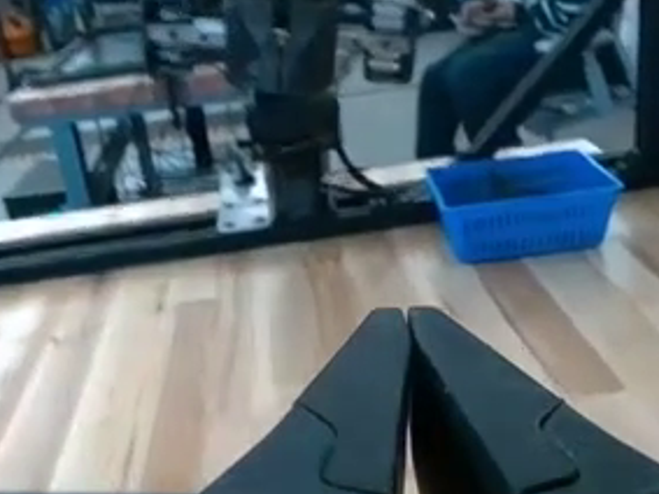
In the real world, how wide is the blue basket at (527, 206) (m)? Best guess: 0.144 metres.
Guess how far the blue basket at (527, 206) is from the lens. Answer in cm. It's 62.1 centimetres away.
